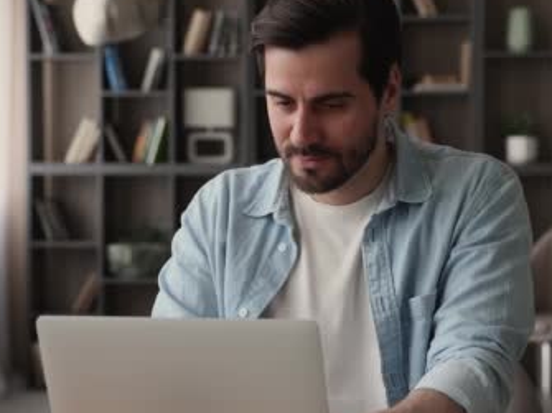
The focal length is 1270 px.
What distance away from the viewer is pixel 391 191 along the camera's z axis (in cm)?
189

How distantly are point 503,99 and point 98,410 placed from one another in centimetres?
508

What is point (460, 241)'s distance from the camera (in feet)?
6.03

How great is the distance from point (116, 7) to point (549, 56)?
2.05m

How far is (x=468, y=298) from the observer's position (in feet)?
5.80

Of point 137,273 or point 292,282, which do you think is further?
point 137,273

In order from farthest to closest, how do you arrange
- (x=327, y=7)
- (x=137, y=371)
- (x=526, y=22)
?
(x=526, y=22) → (x=327, y=7) → (x=137, y=371)

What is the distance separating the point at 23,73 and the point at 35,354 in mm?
1400

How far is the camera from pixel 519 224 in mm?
1858

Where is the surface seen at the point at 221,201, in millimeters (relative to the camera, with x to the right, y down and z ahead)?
(-84, -8, 1977)

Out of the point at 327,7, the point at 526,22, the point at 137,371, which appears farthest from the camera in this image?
the point at 526,22

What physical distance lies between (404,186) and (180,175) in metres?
4.50

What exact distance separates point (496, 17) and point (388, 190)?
4427 millimetres

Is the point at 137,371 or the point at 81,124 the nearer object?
the point at 137,371

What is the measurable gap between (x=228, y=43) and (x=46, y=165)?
3.50ft

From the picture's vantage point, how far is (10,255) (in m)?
6.47

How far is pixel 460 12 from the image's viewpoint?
6154 millimetres

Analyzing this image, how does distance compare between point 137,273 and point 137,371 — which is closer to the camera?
point 137,371

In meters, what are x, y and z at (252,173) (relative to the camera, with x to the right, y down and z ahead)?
(-0.04, -0.05, 2.00)

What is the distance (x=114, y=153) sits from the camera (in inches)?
247

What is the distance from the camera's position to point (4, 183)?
20.2 ft

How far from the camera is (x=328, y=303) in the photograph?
1.90 meters

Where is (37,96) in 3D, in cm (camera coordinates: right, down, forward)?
(-118, -55, 631)
